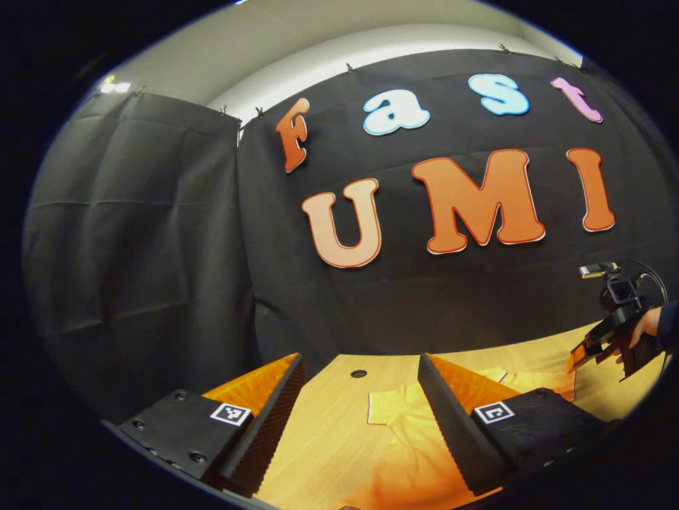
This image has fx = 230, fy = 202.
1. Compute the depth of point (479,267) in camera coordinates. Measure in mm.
569mm
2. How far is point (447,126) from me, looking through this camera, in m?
0.53m
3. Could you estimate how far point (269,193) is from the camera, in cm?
87cm
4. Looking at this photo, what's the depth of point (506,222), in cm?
50cm
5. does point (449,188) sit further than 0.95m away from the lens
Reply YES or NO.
NO
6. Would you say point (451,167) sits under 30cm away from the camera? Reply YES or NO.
NO
